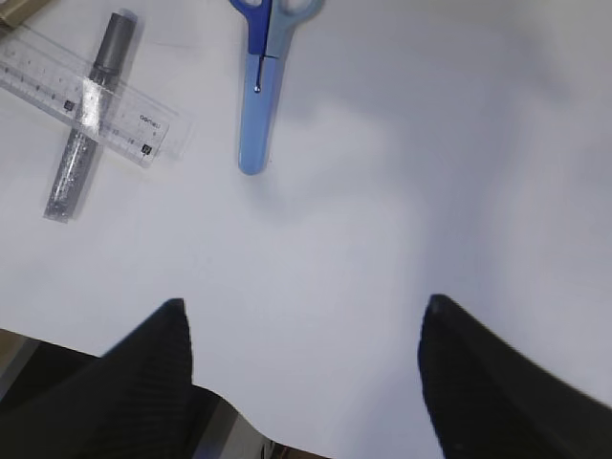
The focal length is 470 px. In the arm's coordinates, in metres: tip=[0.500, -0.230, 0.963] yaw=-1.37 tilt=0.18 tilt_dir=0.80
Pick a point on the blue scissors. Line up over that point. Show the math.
Blue scissors: pixel (273, 24)
Spot straight below the gripper: (326, 175)
Offset right in the picture ≈ -0.031 m
Offset up in the picture ≈ 0.086 m
Picture right, in the arm's axes = (cos(yaw), sin(yaw)) = (cos(-1.37), sin(-1.37)) = (0.199, -0.980)
Picture up, in the arm's axes = (-sin(yaw), cos(yaw)) = (0.980, 0.199)
Move = offset right · picture right + offset up · picture up = -0.031 · (0.199, -0.980) + 0.086 · (0.980, 0.199) = (0.078, 0.047) m
Goal = tip + move = (0.500, -0.230) + (0.078, 0.047) = (0.578, -0.183) m
Distance to move = √(0.078² + 0.047²) = 0.091 m
Lined up to begin with (within 0.02 m)? 0.091 ≥ 0.02, so no
